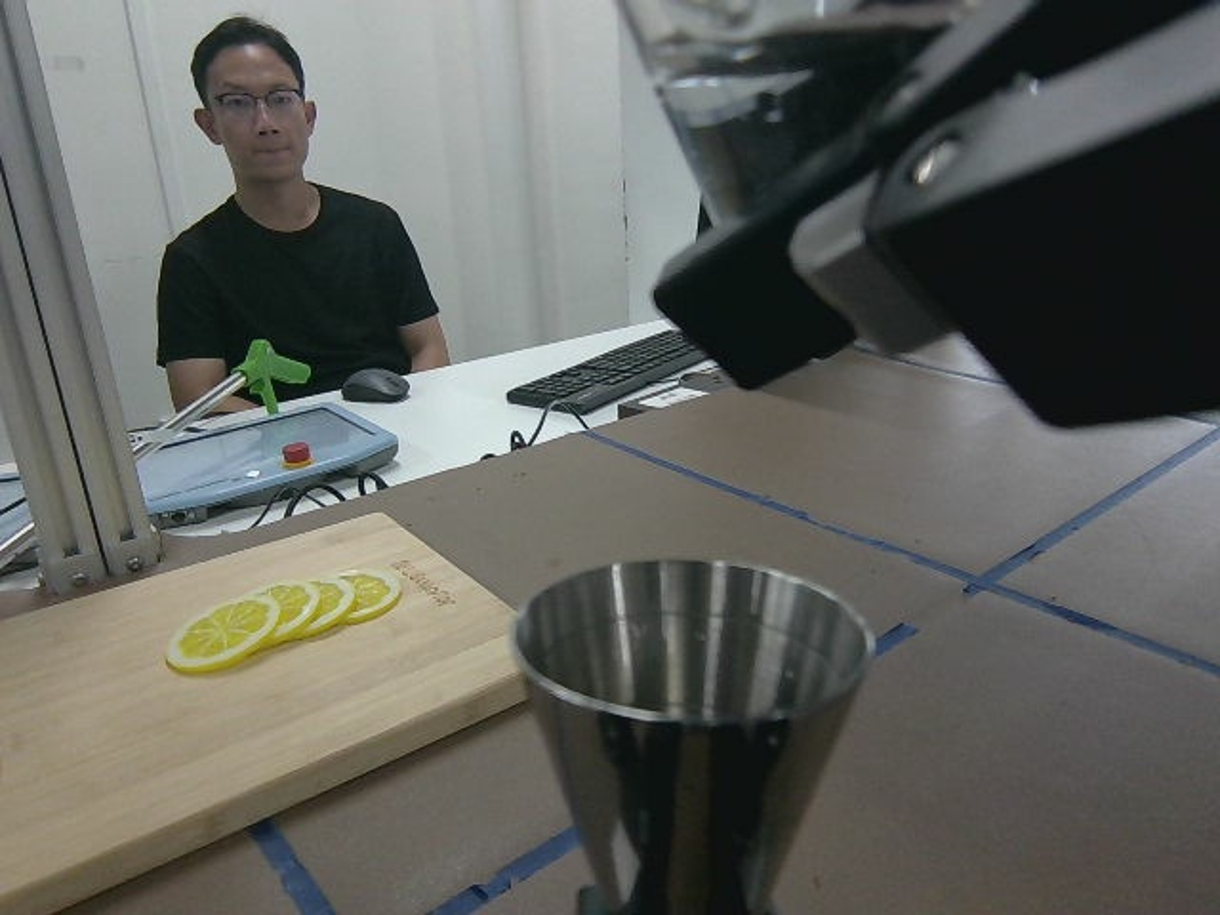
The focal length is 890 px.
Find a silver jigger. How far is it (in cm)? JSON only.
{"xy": [692, 685], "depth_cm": 18.0}
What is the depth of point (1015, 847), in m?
0.338
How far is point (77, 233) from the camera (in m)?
0.515
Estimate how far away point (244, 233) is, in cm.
158.0
